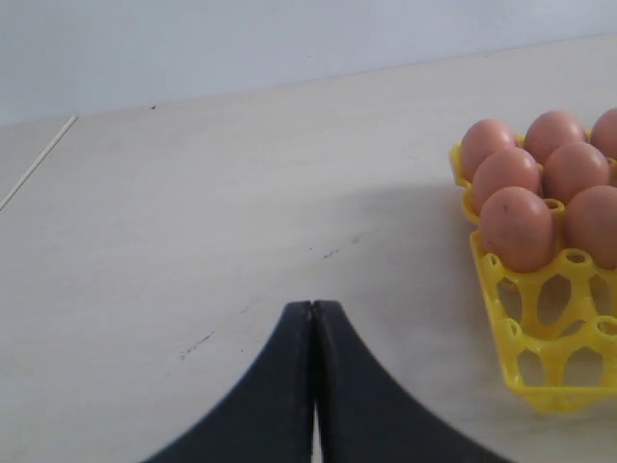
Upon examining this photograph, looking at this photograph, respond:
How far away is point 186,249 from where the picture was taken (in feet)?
1.34

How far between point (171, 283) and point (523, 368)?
254 millimetres

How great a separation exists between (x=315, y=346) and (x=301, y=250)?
0.936ft

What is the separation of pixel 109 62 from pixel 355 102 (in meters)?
0.33

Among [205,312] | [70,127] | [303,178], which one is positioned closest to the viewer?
[205,312]

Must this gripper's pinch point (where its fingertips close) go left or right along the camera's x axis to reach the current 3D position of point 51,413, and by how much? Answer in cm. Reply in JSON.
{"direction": "left", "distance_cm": 15.9}

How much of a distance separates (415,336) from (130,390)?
0.18 metres

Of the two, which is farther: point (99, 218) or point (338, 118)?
point (338, 118)

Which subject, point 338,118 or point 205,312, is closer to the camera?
point 205,312

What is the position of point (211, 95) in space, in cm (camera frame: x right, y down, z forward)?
(-13.3, -16.0, 66.7)

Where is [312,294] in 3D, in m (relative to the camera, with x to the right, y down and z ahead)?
(0.004, 0.061, 0.342)

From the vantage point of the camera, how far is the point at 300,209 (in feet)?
1.40

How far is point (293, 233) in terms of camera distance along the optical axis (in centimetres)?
40.1

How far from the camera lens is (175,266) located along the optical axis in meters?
0.39

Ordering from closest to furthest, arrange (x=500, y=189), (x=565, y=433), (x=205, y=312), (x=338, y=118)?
(x=565, y=433)
(x=500, y=189)
(x=205, y=312)
(x=338, y=118)

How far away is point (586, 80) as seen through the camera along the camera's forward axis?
54.6cm

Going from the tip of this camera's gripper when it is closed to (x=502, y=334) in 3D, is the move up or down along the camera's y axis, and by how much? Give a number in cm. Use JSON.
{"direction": "down", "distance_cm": 3.2}

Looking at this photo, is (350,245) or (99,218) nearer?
(350,245)

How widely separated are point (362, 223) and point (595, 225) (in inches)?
6.86

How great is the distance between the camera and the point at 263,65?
0.64 m

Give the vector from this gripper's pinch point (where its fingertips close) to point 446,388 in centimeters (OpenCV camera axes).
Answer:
(7.7, 6.8, 15.0)

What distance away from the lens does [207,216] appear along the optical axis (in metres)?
0.44

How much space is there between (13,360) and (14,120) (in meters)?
0.47

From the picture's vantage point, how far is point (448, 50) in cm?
64.2

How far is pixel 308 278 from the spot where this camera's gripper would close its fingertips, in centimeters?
23.6

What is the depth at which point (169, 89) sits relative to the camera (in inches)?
26.08

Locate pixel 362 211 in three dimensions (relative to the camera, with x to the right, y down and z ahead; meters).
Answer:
(0.048, 0.001, 0.409)
